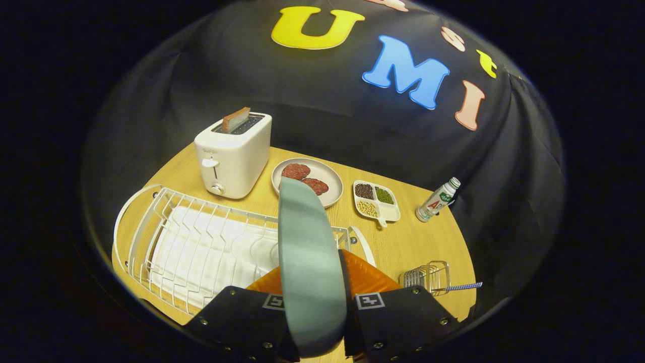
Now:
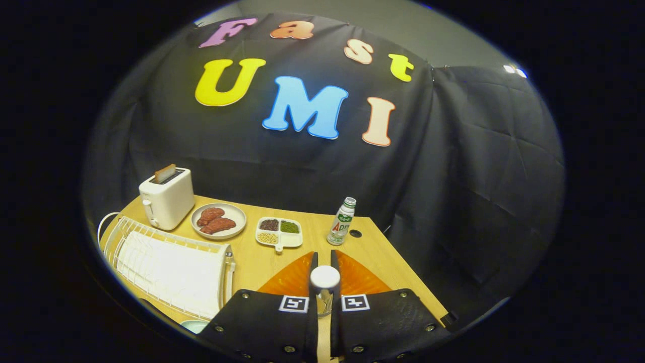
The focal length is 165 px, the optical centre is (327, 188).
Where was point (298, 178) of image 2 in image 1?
[389, 141]
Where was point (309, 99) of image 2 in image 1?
[414, 65]
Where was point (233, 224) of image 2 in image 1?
[325, 187]
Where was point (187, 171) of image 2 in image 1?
[268, 117]
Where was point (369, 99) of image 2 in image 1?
[465, 82]
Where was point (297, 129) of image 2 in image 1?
[399, 90]
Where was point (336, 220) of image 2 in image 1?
[436, 197]
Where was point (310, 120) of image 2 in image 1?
[413, 85]
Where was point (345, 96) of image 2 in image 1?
[447, 73]
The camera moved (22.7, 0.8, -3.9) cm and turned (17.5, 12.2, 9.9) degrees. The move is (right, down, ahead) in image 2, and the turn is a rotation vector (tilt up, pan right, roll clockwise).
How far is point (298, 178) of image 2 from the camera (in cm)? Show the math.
Same point in image 1: (389, 141)
Lens distortion: too large to triangulate
Depth by eye ≈ 77.0 cm
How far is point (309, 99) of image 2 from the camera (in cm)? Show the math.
Same point in image 1: (414, 65)
Lens distortion: too large to triangulate
Depth by eye ≈ 63.8 cm
